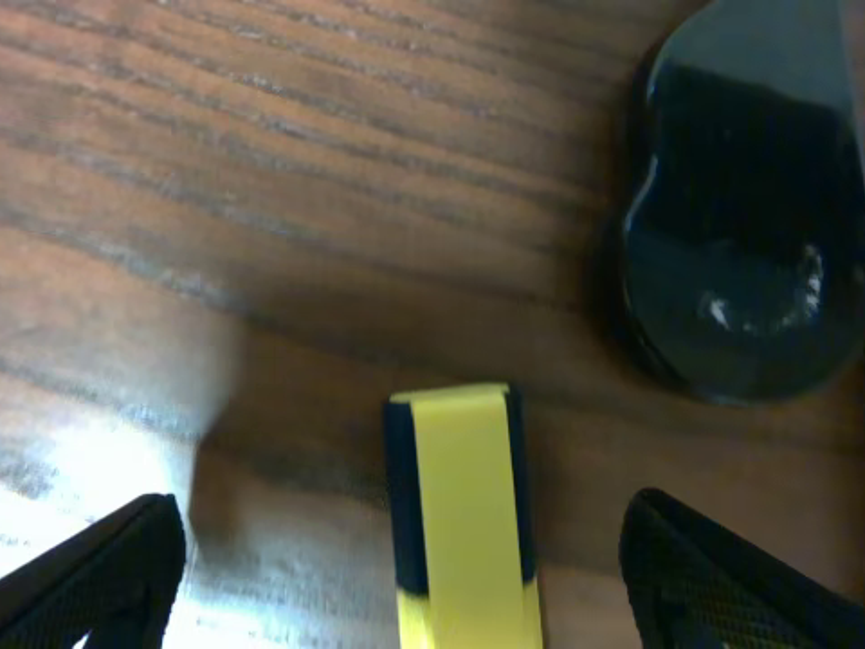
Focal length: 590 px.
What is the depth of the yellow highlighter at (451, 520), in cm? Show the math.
Actual span ≈ 2.3 cm
Opposite edges: (393, 525), (528, 515)
Apparent span = √((528 − 393)² + (525 − 515)²) = 135 px
Depth = focal length × actual span / apparent span = 590 × 2.3 / 135 = 10.1 cm
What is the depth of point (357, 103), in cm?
10.8
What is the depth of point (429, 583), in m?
0.096
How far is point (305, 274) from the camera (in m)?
0.109
